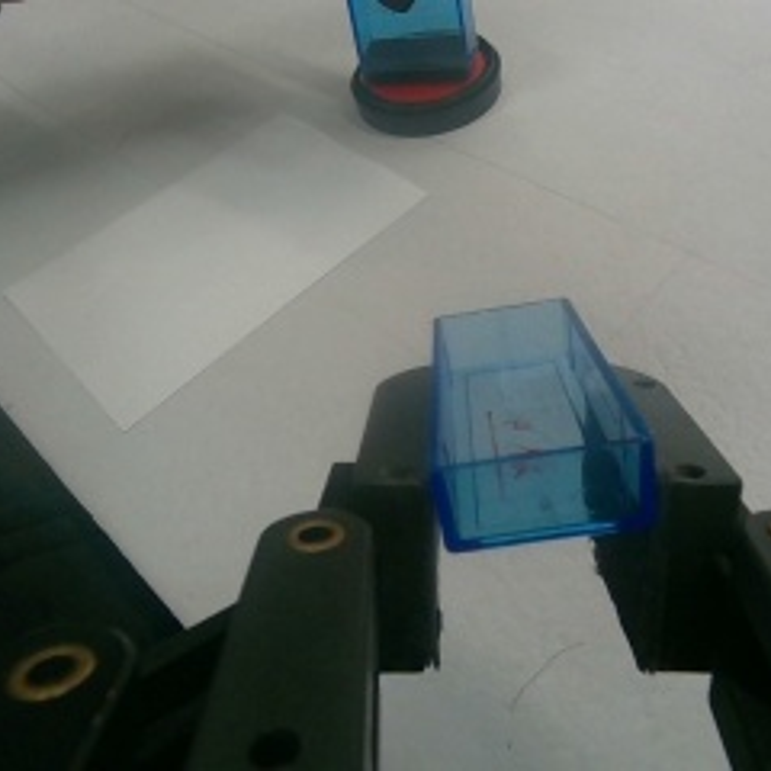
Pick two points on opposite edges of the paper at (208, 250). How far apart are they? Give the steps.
True size ≈ 14.5 cm
Edges: (66, 361), (340, 147)
Size in the image = √((340 − 66)² + (361 − 147)²) = 348 px
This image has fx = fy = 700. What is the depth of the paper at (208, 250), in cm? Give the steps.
Depth = focal length × true size ÷ size in the image = 700 × 14.5 ÷ 348 = 29.2 cm
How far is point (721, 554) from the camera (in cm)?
7.5
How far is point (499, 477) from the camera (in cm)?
7.8
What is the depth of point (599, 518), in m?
0.078
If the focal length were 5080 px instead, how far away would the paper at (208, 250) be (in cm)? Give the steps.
Depth = focal length × true size ÷ size in the image = 5080 × 14.5 ÷ 348 = 211.7 cm
